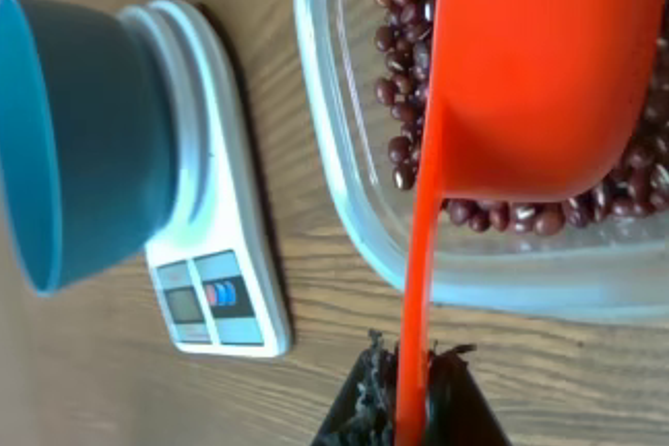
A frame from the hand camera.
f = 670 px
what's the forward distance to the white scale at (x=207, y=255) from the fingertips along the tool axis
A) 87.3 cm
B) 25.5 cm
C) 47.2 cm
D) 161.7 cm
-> B
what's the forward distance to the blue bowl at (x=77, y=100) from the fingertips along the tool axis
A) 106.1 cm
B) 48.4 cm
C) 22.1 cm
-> C
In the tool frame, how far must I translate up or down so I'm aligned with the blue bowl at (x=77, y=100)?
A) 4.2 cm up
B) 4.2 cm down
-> B
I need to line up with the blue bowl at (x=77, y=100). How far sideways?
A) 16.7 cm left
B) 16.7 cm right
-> A
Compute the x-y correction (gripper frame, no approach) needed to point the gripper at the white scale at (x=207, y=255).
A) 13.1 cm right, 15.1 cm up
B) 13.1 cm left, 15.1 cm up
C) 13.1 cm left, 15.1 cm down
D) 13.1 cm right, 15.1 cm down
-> C
